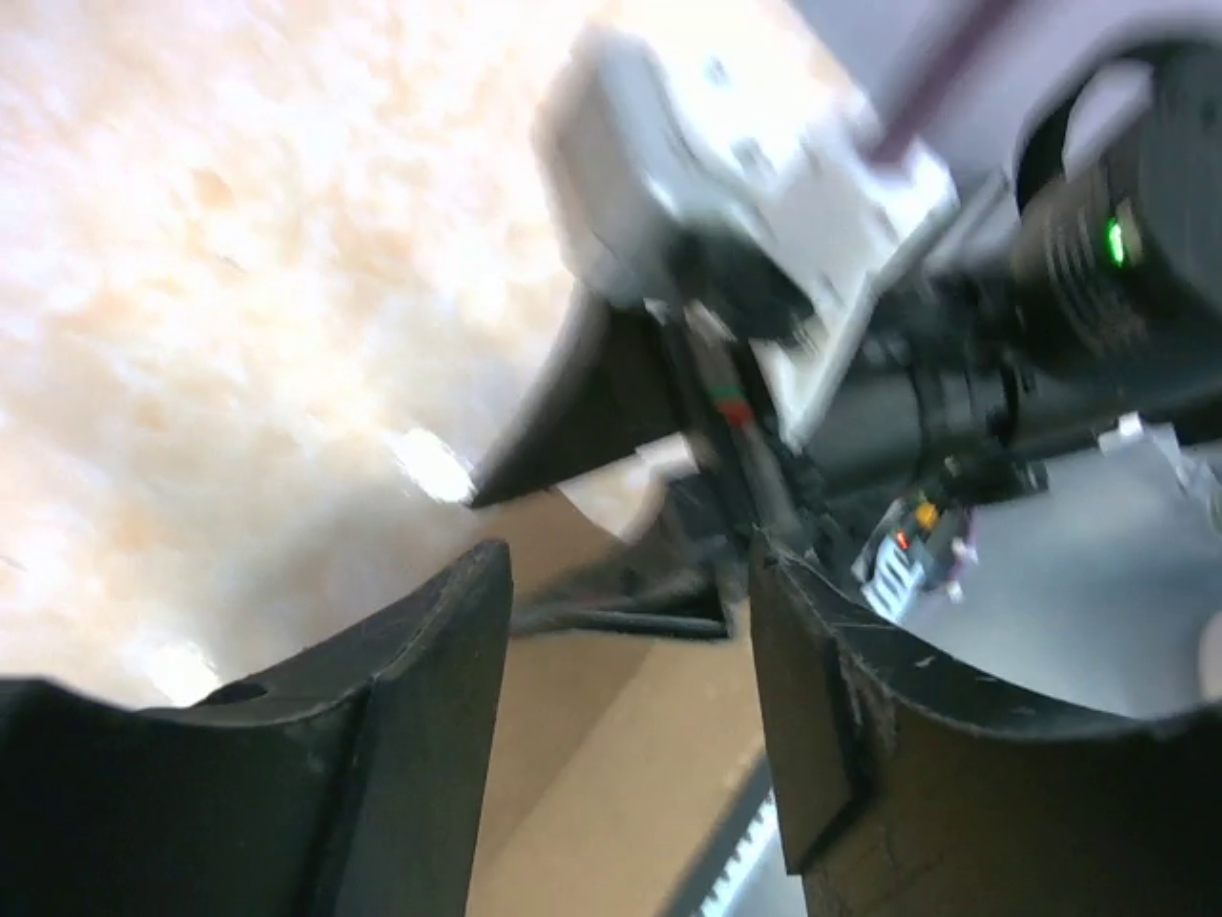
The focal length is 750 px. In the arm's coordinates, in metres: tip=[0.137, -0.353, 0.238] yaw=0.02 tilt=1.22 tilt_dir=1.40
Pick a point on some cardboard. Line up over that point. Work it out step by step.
Cardboard: pixel (631, 740)
Going straight down, the gripper lands at: (415, 630)
Offset right in the image ~ 0.056 m
Offset up in the image ~ -0.042 m
Image right, in the arm's axes = (cos(yaw), sin(yaw)) = (cos(0.02), sin(0.02)) = (1.000, 0.020)
Image up, in the arm's axes = (-sin(yaw), cos(yaw)) = (-0.020, 1.000)
Move = offset right * image right + offset up * image up = 0.056 * (1.000, 0.020) + (-0.042) * (-0.020, 1.000) = (0.057, -0.041) m
New position = tip + move = (0.137, -0.353) + (0.057, -0.041) = (0.194, -0.394) m
Distance to move = sqrt(0.057**2 + (-0.041)**2) = 0.070 m
Lined up before moving (within 0.02 m)? 0.070 >= 0.02, so no
